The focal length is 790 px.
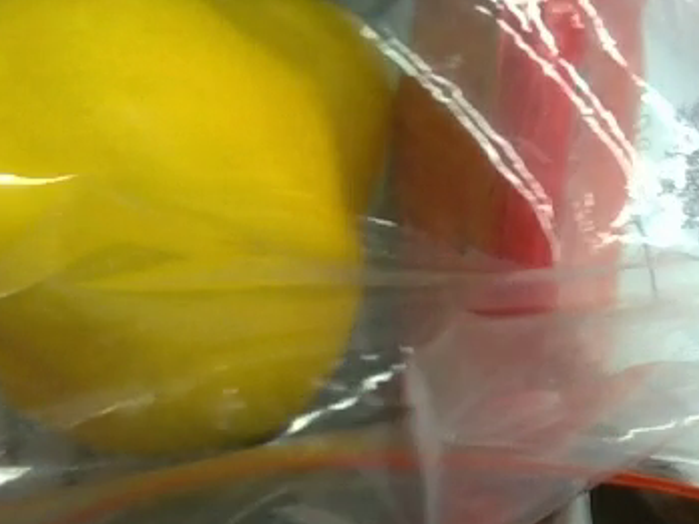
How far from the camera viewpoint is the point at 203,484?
11.1 cm

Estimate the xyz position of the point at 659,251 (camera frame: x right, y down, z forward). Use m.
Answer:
(0.066, -0.002, 0.162)

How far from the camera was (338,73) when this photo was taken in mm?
121

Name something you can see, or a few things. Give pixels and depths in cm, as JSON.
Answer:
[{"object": "food", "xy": [107, 193], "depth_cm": 9.9}]

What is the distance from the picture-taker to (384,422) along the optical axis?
12.2 centimetres

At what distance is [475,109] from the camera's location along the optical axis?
126 mm

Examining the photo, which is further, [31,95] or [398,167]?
[398,167]

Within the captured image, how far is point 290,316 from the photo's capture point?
0.349 ft

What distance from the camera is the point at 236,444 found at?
110 millimetres

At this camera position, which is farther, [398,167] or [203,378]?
[398,167]

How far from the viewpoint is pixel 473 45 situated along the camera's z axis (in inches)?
5.14

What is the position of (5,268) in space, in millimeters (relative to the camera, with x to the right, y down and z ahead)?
(-40, 1, 98)

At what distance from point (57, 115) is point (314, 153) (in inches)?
1.25

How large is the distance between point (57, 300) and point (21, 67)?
0.027 metres

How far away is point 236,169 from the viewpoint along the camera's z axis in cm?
10.4

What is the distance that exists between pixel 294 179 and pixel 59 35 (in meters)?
0.032

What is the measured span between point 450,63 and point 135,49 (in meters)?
0.052
